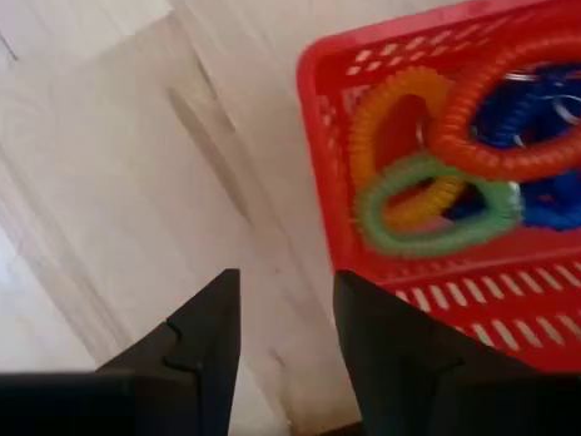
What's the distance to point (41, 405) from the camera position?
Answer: 3.3 centimeters
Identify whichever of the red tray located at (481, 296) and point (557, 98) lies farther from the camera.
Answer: the red tray located at (481, 296)
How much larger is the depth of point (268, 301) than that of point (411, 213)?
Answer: 4.1 centimeters
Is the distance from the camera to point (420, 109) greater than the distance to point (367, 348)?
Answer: yep
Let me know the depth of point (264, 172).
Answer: 16.9 centimeters
